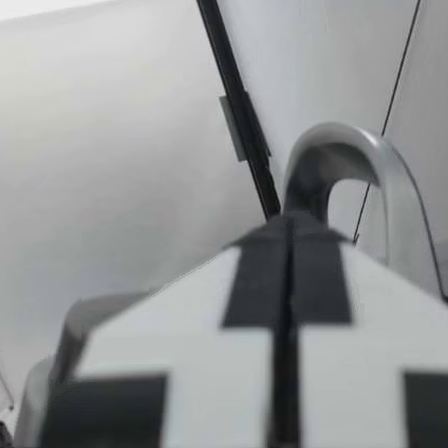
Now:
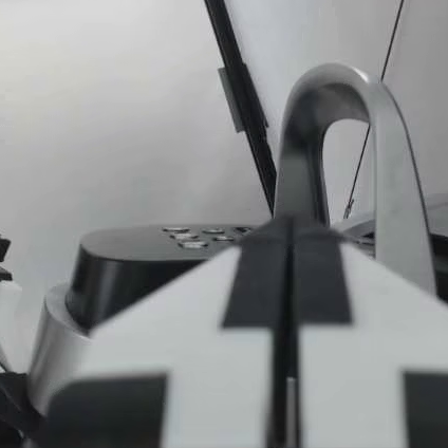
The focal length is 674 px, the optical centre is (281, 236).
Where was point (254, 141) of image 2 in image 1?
[256, 170]
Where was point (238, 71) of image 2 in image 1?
[239, 99]
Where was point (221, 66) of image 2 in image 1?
[222, 93]
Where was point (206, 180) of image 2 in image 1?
[207, 209]
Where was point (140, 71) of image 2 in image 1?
[139, 99]
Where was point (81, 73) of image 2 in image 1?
[79, 101]
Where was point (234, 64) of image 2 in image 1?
[235, 92]
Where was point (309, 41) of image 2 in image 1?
[311, 72]
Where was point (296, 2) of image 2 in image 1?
[298, 32]
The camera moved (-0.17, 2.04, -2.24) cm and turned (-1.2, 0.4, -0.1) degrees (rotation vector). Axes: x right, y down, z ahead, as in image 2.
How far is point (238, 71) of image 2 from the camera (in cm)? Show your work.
Match in image 1: (239, 99)
Lens distortion: small
Without the rotation = (239, 99) rotated by (1.2, -0.4, 0.1) degrees = (234, 84)
Disparity in y = 84 − 71 = 13 px
Pixels from centre = 84 − 236 = -152 px
Depth = (focal length × move down − pixels from centre × move ahead) / disparity = (674 × 2.04 − (-152) × (-2.24)) / 13 = (1374.96 − 340.48) / 13 = 1034.48 / 13 = 79.6 cm
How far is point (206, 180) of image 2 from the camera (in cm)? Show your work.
Match in image 1: (207, 209)
Lens distortion: small
Without the rotation = (207, 209) rotated by (1.2, -0.4, 0.1) degrees = (202, 195)
Disparity in y = 195 − 180 = 15 px
Pixels from centre = 195 − 236 = -41 px
Depth = (focal length × move down − pixels from centre × move ahead) / disparity = (674 × 2.04 − (-41) × (-2.24)) / 15 = (1374.96 − 91.84) / 15 = 1283.12 / 15 = 85.5 cm
